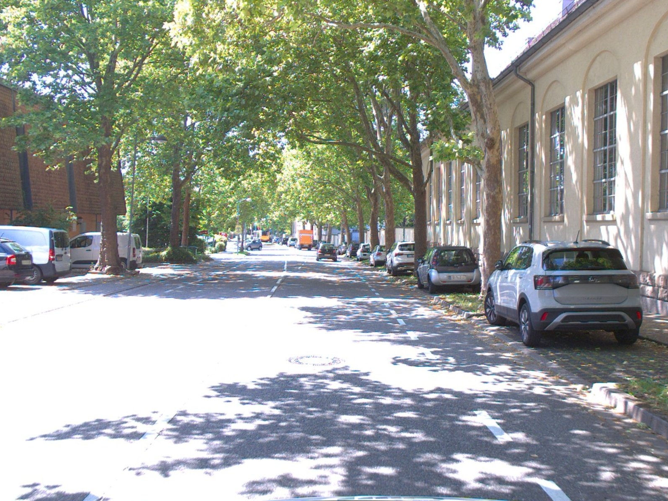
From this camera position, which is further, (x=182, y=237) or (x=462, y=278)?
(x=182, y=237)

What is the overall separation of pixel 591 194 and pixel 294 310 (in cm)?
877

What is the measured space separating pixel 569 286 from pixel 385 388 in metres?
3.92

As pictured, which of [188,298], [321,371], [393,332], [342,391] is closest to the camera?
[342,391]

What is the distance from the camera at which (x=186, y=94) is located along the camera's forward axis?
2330cm

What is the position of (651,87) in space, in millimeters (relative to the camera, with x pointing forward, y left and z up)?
(14687, -7031, 3427)

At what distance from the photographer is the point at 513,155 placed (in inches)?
996

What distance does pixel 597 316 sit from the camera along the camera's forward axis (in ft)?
32.3

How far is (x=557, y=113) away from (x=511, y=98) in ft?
13.6

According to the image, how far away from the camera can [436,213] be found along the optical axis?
1699 inches

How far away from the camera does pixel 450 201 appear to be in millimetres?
39256

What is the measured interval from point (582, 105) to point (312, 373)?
13.5 m

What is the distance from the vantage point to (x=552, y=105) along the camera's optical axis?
825 inches

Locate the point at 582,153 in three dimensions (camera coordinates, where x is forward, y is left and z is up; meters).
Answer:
(18.44, -6.88, 2.57)

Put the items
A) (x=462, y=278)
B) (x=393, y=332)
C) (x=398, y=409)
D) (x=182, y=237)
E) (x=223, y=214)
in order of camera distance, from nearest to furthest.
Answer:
(x=398, y=409), (x=393, y=332), (x=462, y=278), (x=182, y=237), (x=223, y=214)

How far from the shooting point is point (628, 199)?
15.7 meters

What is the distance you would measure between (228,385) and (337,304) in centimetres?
1055

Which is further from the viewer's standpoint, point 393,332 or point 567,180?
point 567,180

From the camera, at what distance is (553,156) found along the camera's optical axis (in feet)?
70.9

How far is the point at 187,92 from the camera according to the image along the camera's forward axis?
76.2ft

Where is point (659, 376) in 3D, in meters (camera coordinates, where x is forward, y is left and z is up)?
(7.91, -3.86, -1.43)

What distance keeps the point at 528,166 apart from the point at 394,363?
1603cm

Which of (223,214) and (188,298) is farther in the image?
(223,214)
